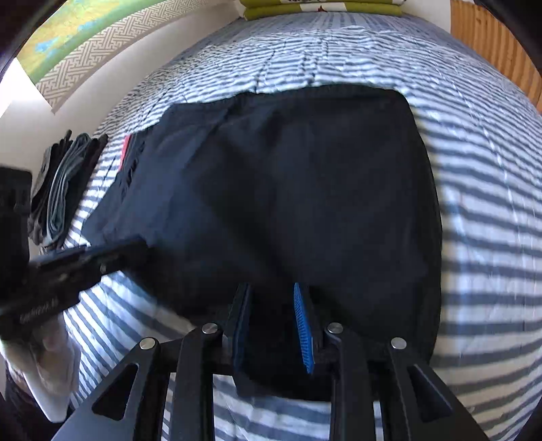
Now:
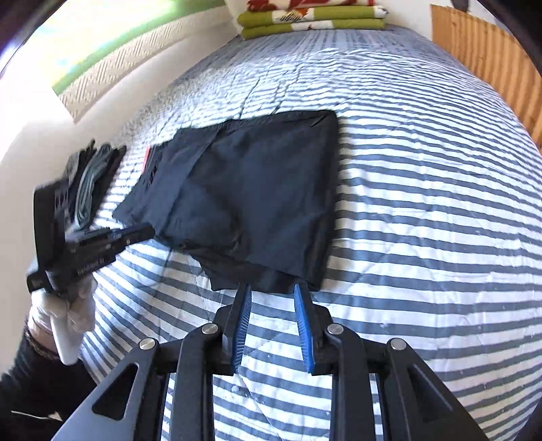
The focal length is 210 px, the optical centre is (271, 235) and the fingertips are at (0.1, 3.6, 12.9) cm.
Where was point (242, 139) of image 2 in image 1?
[268, 119]
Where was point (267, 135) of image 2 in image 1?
[309, 117]
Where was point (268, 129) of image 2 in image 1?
[309, 108]
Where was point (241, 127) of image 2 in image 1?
[263, 103]
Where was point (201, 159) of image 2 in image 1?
[203, 150]
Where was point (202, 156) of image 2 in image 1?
[204, 144]
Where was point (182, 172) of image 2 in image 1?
[173, 168]
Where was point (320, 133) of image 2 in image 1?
[398, 122]
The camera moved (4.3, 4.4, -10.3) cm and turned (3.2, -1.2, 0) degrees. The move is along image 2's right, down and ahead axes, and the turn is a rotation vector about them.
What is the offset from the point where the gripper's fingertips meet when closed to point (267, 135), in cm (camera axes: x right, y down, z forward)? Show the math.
Same point in image 1: (309, 117)
Lens distortion: too large to triangulate
Estimated depth ~ 27.5 cm
Right of the camera ~ -0.6 cm
Down from the camera ~ -14.3 cm
Offset = (right, down, depth) - fingertips = (-0.6, -14.3, 27.5) - (0.1, 3.6, 12.9) = (-0.7, -17.9, 14.6) cm
Between the fingers? no
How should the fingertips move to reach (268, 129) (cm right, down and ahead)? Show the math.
Same point in image 1: (309, 108)
Lens distortion: too large to triangulate
Estimated depth ~ 27.9 cm
Right of the camera ~ -0.5 cm
Down from the camera ~ -15.6 cm
Offset = (right, down, depth) - fingertips = (-0.5, -15.6, 27.9) - (0.1, 3.6, 12.9) = (-0.6, -19.2, 15.0) cm
Between the fingers? no
